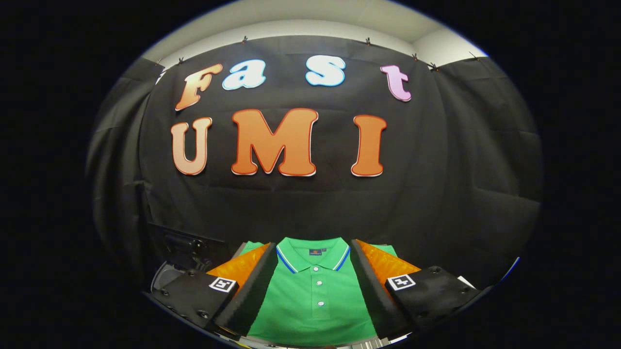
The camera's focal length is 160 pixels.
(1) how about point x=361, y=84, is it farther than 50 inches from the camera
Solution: no
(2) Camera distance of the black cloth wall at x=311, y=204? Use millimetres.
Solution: 710
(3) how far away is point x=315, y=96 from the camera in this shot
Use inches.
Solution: 24.6
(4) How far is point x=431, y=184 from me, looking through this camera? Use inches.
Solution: 28.5
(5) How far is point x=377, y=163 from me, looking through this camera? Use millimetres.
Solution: 702
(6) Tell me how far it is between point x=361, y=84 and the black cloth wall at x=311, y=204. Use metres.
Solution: 0.728
